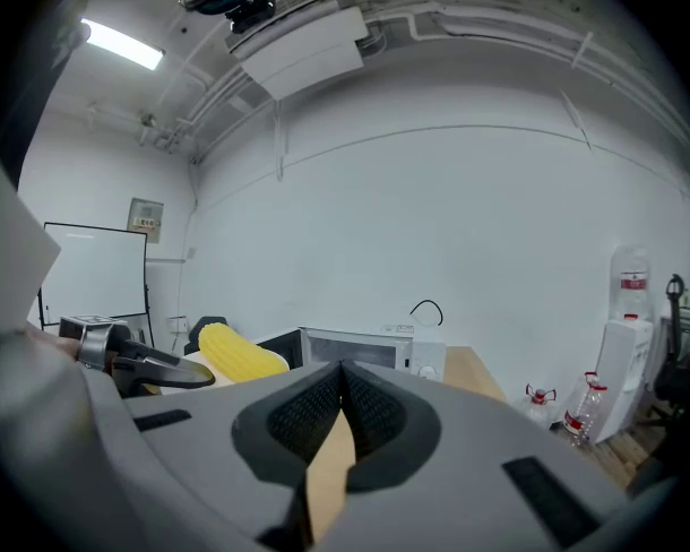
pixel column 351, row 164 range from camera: 1.02 metres.
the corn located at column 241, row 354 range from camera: 0.17 metres.
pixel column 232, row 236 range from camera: 1.46 metres.
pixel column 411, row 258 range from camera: 0.89 metres.
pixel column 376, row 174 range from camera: 0.96 metres.
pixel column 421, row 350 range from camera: 0.35 metres.
